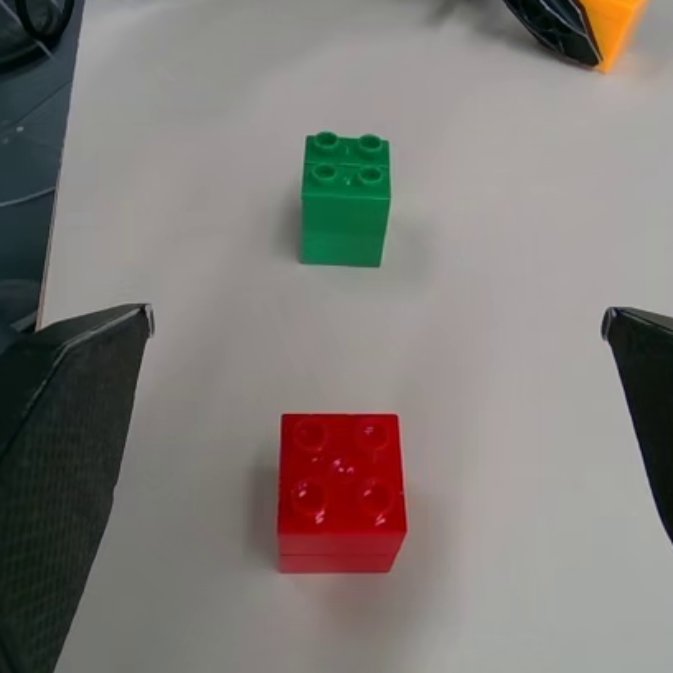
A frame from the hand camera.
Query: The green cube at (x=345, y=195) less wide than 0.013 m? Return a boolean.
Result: false
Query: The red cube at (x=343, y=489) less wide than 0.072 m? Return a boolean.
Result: true
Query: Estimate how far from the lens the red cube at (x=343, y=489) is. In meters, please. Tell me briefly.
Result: I'd say 0.153 m.
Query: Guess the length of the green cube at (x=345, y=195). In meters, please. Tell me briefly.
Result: Around 0.046 m long.
